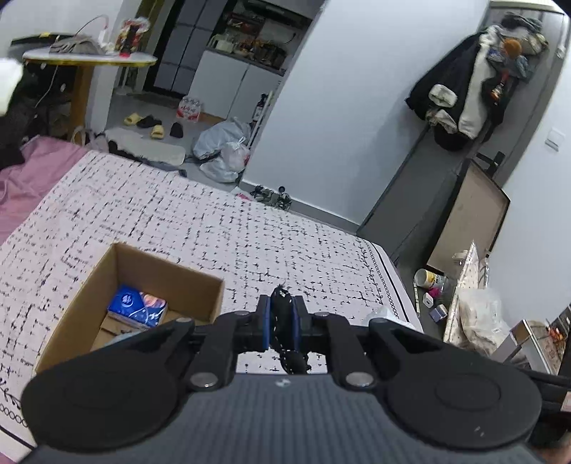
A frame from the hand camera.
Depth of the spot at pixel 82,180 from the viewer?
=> The depth is 18.6 inches.
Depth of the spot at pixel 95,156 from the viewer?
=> The depth is 21.8 inches.
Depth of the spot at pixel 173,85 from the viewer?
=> The depth is 104.4 inches.
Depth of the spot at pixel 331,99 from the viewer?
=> The depth is 53.6 inches.
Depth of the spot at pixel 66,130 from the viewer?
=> The depth is 29.2 inches.
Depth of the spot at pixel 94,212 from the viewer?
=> The depth is 16.9 inches.
